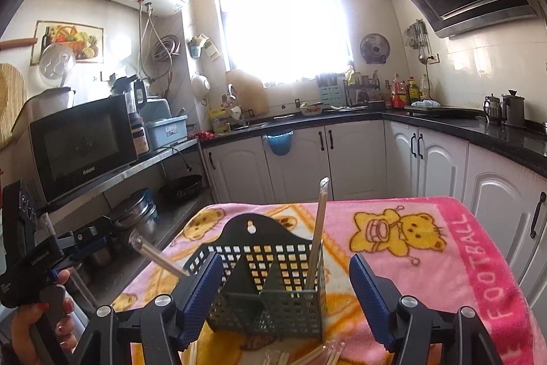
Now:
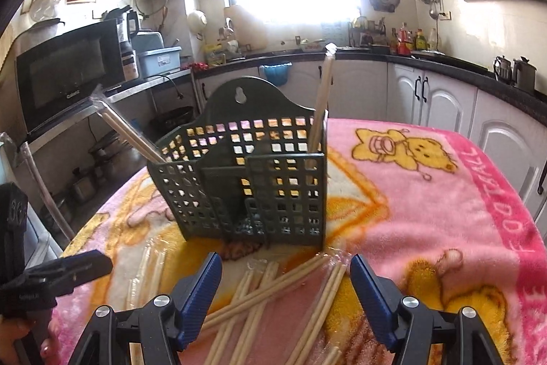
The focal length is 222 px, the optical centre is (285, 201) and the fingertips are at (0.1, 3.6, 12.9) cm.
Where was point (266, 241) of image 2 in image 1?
[279, 336]
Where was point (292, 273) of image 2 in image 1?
[299, 361]
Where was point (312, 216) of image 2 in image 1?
[312, 323]
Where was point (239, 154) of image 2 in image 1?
[253, 268]
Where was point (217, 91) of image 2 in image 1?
[231, 221]
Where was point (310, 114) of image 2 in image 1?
[309, 242]
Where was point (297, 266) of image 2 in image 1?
[303, 356]
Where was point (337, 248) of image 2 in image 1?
[333, 339]
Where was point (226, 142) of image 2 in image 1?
[243, 262]
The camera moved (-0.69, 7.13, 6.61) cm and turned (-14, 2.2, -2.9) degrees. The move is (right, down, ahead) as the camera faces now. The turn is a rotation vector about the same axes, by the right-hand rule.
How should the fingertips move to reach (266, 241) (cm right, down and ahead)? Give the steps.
Match in image 1: (279, 336)
Lens distortion: too large to triangulate
Depth by eye ≈ 22.8 cm
Right of the camera = (x − centre x) × depth ÷ focal length = (266 − 285) × 22.8 ÷ 222 = -2.0 cm
Down from the camera = (y − centre y) × depth ÷ focal length = (241 − 201) × 22.8 ÷ 222 = 4.1 cm
Offset = (right, down, depth) − fingertips = (-2.0, 4.1, 22.8) − (0.1, 3.6, 12.9) = (-2.1, 0.5, 9.9) cm
If I closed now, would that point be between the fingertips? no
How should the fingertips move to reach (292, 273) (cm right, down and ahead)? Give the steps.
Match in image 1: (299, 361)
Lens distortion: too large to triangulate
Depth by eye ≈ 19.4 cm
Right of the camera ≈ 0.6 cm
Down from the camera ≈ 6.5 cm
Offset = (right, down, depth) − fingertips = (0.6, 6.5, 19.4) − (0.1, 3.6, 12.9) = (0.5, 2.9, 6.5) cm
If I closed now, would that point be between the fingertips? no
